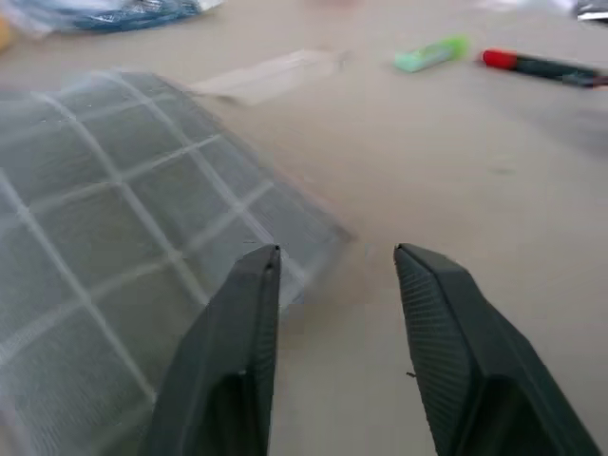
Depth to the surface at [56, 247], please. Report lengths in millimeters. Around 122 mm.
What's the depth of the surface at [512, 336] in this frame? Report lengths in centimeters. Around 6 cm.
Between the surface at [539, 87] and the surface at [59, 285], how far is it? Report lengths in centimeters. Around 39 cm.
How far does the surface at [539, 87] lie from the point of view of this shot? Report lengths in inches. Around 13 in.
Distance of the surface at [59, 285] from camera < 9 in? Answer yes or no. Yes.
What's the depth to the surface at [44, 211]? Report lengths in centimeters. Around 13 cm.
